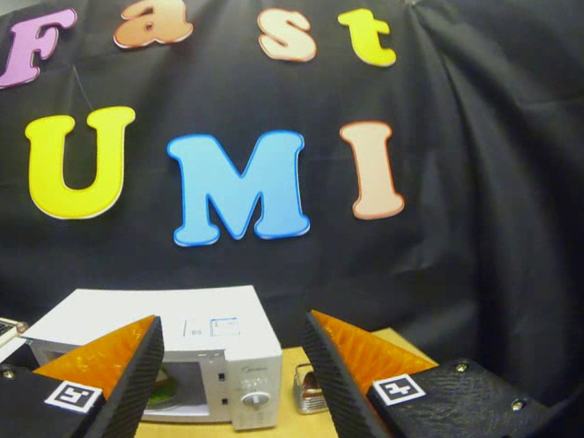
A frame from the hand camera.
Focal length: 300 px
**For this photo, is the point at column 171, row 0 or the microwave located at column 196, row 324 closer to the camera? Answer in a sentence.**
Checking the point at column 171, row 0 against the microwave located at column 196, row 324, the one with less depth is the microwave located at column 196, row 324.

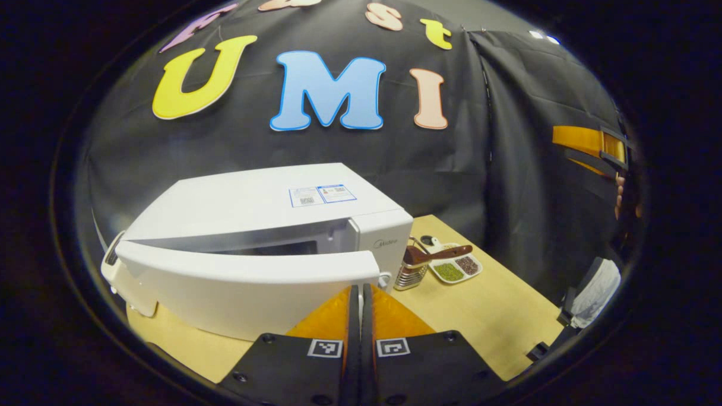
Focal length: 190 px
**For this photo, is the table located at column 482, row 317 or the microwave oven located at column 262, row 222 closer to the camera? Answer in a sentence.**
Checking the table located at column 482, row 317 against the microwave oven located at column 262, row 222, the one with less depth is the microwave oven.

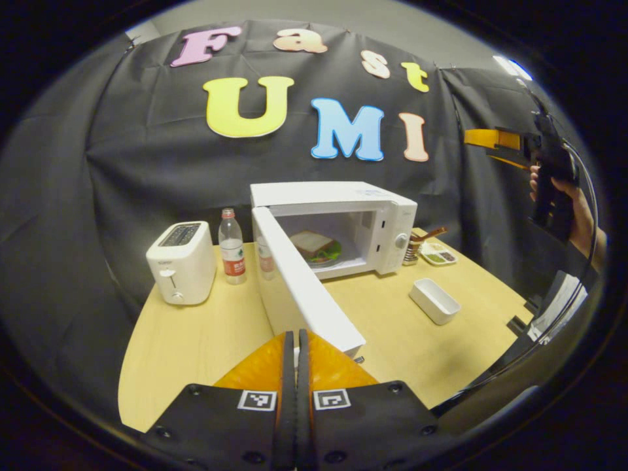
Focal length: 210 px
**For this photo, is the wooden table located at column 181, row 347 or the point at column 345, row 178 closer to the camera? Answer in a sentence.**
Checking the wooden table located at column 181, row 347 against the point at column 345, row 178, the one with less depth is the wooden table located at column 181, row 347.

